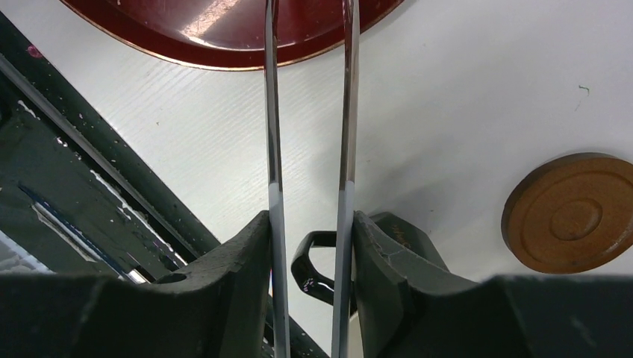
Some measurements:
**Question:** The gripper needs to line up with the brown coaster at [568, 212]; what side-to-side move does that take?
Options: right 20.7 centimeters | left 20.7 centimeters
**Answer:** right 20.7 centimeters

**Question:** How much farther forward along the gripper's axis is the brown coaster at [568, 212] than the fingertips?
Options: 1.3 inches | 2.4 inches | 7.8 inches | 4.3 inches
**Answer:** 2.4 inches

